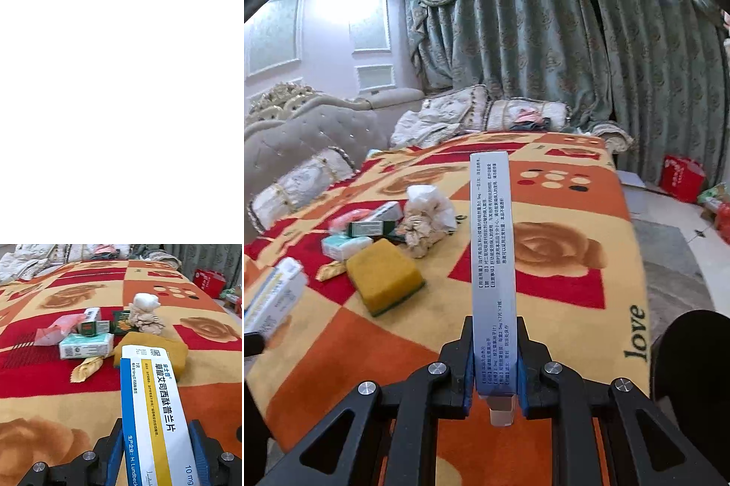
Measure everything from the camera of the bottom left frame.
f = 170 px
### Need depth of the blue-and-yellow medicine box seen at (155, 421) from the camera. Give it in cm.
10.3 centimetres

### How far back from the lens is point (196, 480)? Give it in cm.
7.5 centimetres

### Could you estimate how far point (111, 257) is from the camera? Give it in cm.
127.5 centimetres

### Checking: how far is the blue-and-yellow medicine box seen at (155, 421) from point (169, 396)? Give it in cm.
2.3 centimetres

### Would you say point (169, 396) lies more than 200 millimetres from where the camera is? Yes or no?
no

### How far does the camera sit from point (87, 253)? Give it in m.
1.412 metres

